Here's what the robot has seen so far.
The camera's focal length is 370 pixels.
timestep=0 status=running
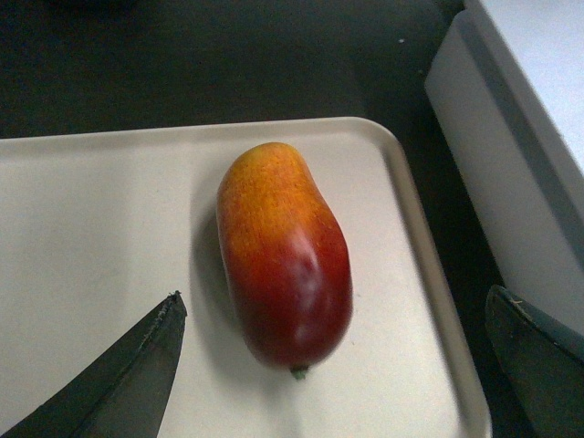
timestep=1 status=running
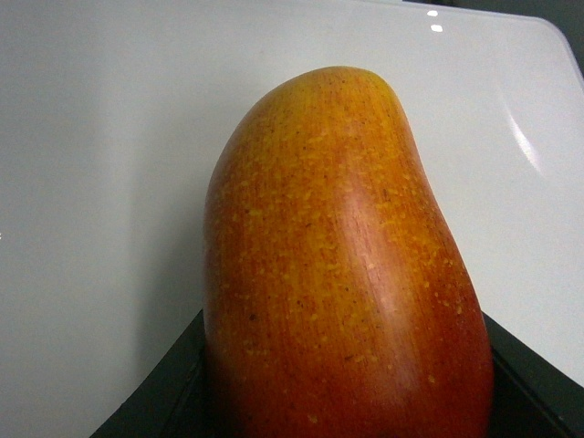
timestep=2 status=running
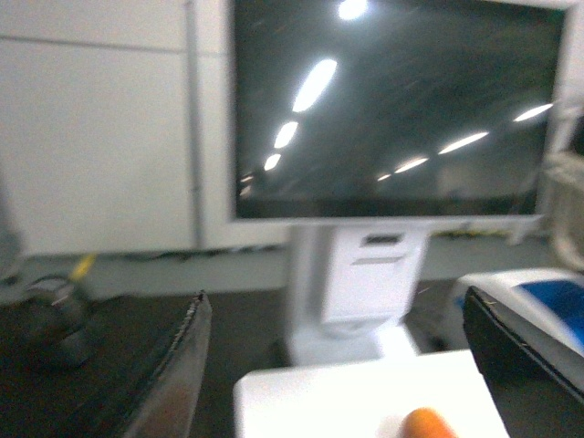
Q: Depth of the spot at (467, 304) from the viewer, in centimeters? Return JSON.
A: {"estimate_cm": 9.7}
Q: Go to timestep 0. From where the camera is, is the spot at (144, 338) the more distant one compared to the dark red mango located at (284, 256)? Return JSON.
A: {"estimate": false}
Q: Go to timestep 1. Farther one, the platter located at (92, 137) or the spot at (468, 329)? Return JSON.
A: {"estimate": "platter located at (92, 137)"}
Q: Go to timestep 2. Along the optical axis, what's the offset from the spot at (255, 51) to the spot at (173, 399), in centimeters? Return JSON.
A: {"estimate_cm": -26.1}
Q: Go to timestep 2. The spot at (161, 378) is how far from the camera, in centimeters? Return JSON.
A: {"estimate_cm": 7.2}
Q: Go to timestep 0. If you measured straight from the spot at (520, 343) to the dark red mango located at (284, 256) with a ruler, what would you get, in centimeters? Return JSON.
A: {"estimate_cm": 9.1}
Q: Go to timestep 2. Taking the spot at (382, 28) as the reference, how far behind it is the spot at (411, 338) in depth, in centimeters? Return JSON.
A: {"estimate_cm": 26.6}
